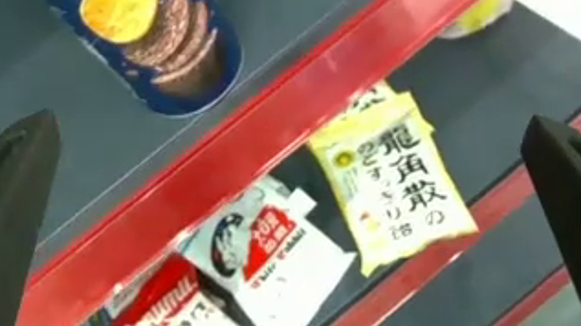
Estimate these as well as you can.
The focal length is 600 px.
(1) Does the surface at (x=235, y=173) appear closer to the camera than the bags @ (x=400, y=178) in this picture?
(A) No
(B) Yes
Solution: B
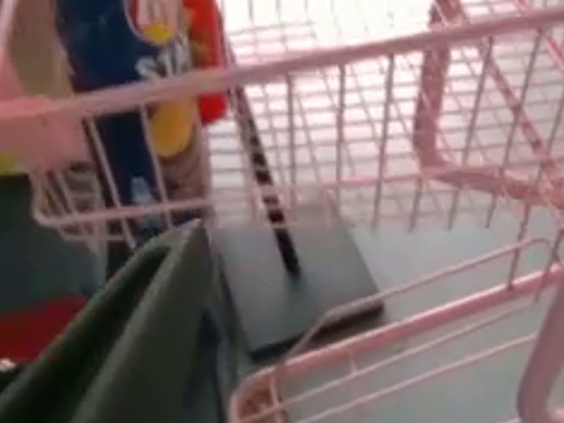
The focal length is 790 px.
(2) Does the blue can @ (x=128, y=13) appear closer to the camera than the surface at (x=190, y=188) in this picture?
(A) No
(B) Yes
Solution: B
